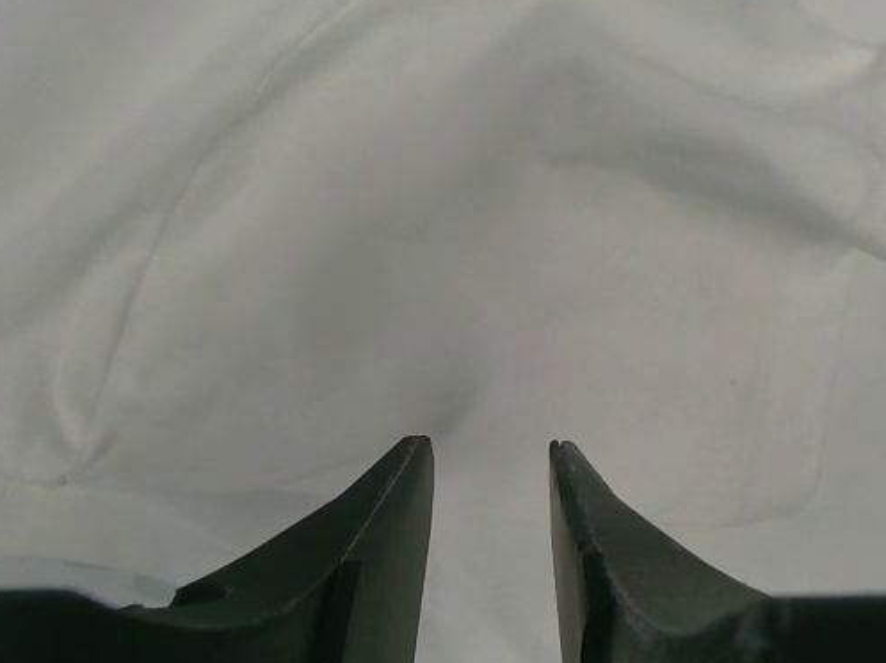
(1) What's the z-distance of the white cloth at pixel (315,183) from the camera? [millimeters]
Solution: 171mm
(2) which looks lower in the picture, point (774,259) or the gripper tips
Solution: The gripper tips
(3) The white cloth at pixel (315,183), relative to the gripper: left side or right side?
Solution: Left
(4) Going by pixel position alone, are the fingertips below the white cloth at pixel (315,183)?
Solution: Yes
